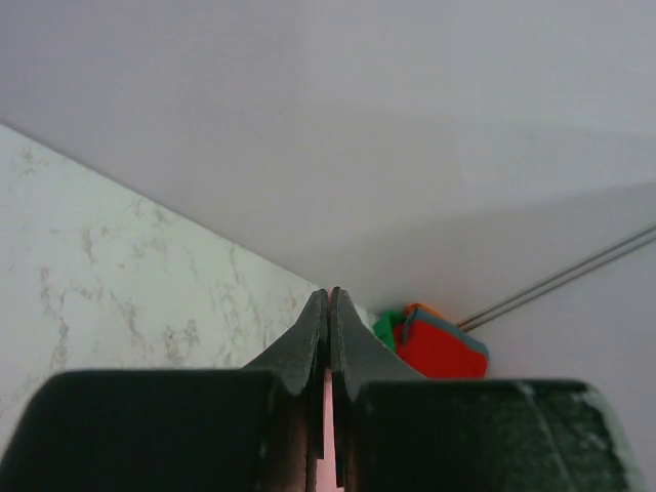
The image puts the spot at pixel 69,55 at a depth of five hundred eighty-seven millimetres.
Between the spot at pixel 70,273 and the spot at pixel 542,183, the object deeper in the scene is the spot at pixel 542,183.
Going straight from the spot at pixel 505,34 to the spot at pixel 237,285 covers six hundred forty-six millimetres.
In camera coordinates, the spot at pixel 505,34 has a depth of five hundred eighty-six millimetres.
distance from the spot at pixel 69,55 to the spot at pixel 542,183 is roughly eight hundred forty-eight millimetres
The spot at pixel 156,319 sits six hundred sixty-seven millimetres from the camera.
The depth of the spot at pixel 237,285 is eight hundred twenty-seven millimetres.
